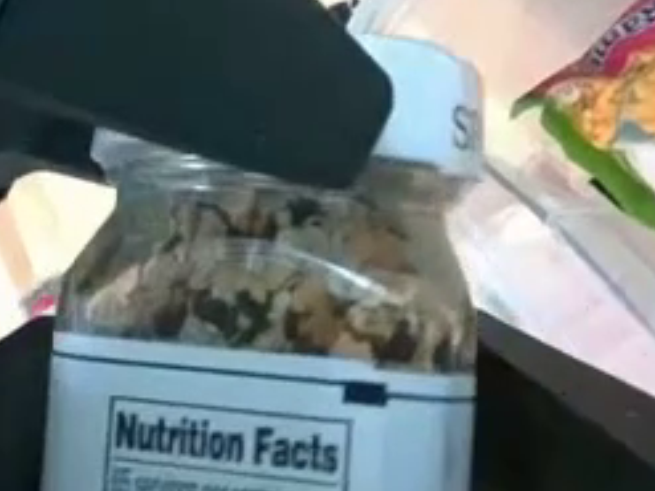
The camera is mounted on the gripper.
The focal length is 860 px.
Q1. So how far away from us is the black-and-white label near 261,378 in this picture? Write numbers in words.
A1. eight centimetres

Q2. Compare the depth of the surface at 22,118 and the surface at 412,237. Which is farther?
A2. the surface at 22,118

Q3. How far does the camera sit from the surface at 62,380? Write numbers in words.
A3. eight centimetres

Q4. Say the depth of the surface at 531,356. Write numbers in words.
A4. ten centimetres

